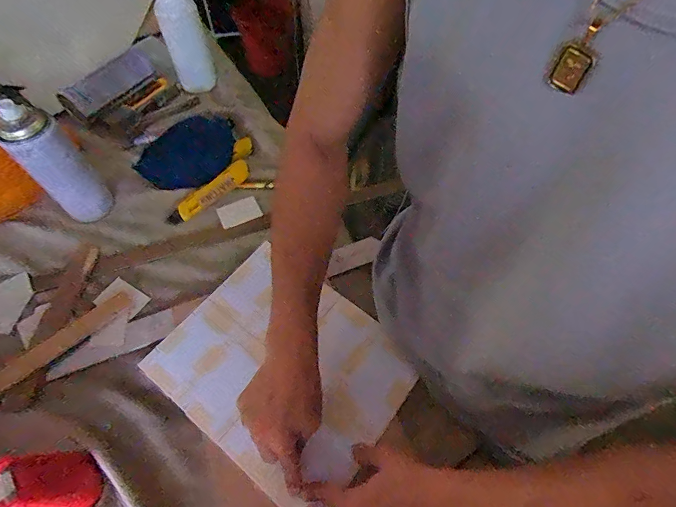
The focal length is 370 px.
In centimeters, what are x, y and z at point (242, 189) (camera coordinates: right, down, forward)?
(-15.1, -10.2, 59.6)

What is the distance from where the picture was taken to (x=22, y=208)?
21.97 inches

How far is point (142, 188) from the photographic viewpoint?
0.601 metres

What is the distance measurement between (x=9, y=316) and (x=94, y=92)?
1.345 ft

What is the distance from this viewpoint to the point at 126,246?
0.546m

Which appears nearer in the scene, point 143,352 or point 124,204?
point 143,352

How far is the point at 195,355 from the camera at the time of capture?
45.2cm

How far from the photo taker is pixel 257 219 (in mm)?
571

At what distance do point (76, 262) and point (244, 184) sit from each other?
26.2 centimetres

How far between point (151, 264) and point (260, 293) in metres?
0.170

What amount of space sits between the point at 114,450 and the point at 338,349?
0.268 metres

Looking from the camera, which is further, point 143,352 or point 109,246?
point 109,246

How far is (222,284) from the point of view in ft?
1.637

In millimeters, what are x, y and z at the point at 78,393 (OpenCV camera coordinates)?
(-301, 163, 434)

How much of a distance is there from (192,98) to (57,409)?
0.559m

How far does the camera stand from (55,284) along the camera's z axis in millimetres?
514

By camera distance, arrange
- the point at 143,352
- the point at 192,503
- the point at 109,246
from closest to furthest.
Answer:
the point at 192,503 < the point at 143,352 < the point at 109,246

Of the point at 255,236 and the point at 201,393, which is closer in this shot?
the point at 201,393

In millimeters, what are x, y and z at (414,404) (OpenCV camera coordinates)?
(87, 174, 428)

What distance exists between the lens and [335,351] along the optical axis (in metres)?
0.458

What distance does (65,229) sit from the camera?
556mm

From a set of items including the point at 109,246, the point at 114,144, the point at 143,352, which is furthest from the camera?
the point at 114,144

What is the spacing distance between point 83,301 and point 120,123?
34.6cm
